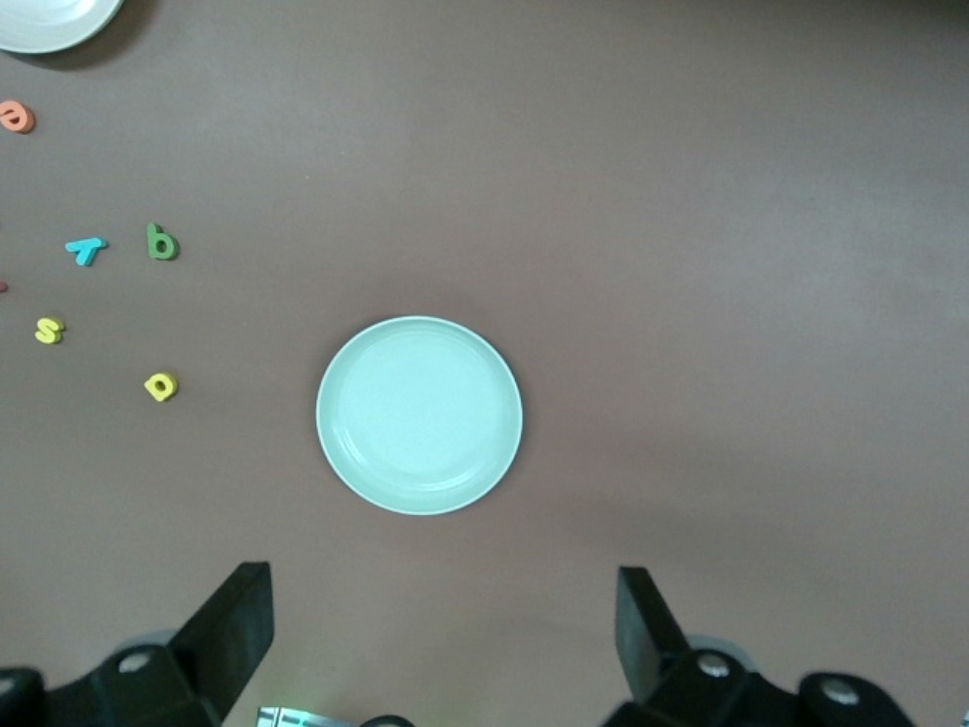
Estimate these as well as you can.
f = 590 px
**Question:** How far must the jaws travel forward to reach the level of the blue plate at (418, 402)? Tell me briefly.
**Answer:** The axial distance from the jaws to the blue plate at (418, 402) is 418 mm.

**Question:** Is the blue plate at (418, 402) positioned to the left or right of the gripper in this frame? Tell me briefly.
**Answer:** To line up with the blue plate at (418, 402), the gripper must shift left.

